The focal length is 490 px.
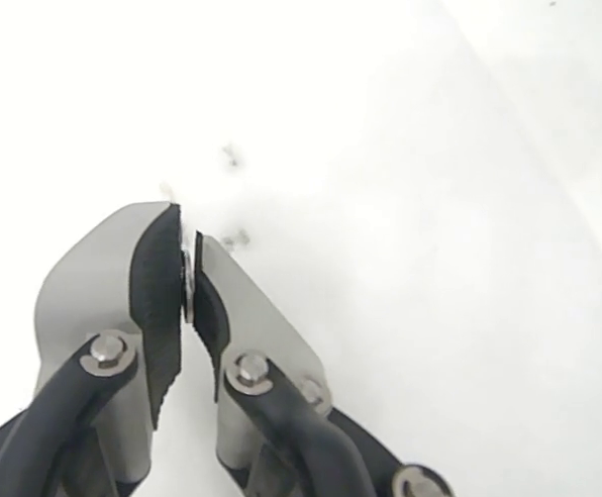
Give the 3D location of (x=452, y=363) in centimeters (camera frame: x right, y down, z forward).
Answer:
(4.1, 3.2, 14.6)

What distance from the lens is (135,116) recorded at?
16.2 cm

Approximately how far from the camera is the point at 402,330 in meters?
0.147

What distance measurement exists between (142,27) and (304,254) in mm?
100

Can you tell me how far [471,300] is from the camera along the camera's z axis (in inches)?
5.81

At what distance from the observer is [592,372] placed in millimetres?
144

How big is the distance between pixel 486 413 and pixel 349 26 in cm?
12.2

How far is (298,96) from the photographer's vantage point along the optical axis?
0.520 feet

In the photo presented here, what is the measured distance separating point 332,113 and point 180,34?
6.1cm

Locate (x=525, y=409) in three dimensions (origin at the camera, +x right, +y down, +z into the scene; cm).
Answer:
(6.0, 4.3, 14.3)

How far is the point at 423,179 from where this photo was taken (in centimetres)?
15.2

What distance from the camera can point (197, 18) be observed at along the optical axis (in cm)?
16.4

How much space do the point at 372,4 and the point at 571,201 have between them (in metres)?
0.084

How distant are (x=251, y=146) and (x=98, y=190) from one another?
5.6cm

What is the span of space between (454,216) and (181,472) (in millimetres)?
112

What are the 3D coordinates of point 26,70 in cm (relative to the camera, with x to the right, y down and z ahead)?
(-10.4, -6.9, 16.8)

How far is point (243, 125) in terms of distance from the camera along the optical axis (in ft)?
0.520

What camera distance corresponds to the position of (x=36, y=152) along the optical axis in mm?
163
